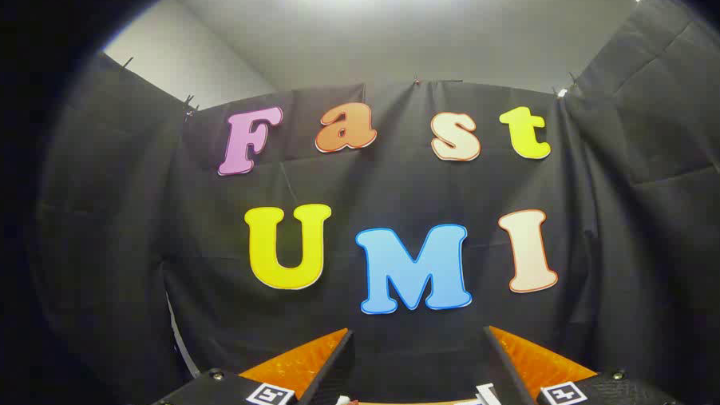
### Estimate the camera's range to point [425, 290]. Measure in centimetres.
70.5 cm

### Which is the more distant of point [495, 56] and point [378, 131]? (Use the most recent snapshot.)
point [495, 56]

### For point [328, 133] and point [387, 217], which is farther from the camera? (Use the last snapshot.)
point [328, 133]

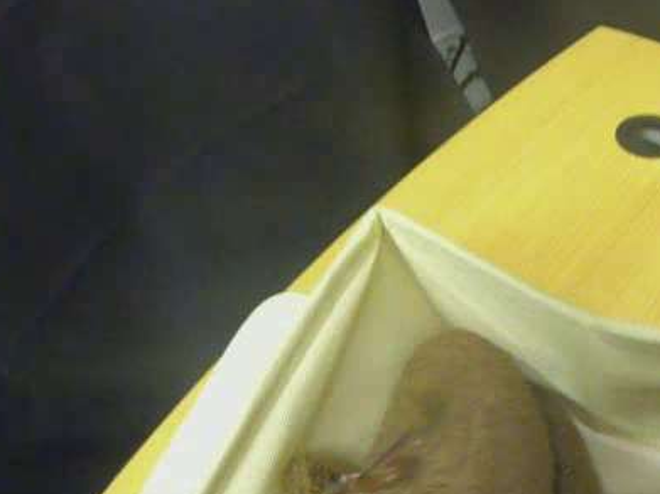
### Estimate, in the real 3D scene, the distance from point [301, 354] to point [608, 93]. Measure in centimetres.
40.7 cm

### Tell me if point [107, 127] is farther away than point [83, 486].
no

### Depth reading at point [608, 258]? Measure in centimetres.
33.8 cm

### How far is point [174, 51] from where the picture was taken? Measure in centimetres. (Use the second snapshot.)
61.9 cm

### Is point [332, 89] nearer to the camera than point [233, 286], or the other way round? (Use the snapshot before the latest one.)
point [233, 286]

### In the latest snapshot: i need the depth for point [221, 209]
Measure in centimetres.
79.3 cm

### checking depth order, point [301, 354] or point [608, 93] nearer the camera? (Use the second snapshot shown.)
point [301, 354]

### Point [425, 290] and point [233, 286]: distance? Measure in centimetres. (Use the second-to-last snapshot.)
66.8 cm

